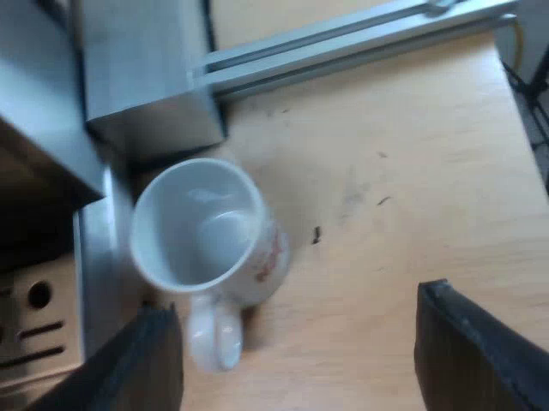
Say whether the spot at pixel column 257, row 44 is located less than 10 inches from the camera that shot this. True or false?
false
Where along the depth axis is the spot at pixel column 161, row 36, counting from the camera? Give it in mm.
381 millimetres
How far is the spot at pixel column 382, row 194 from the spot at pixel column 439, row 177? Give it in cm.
4.4 centimetres
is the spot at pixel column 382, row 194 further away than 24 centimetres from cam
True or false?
true
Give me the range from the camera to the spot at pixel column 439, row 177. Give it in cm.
39.0 centimetres
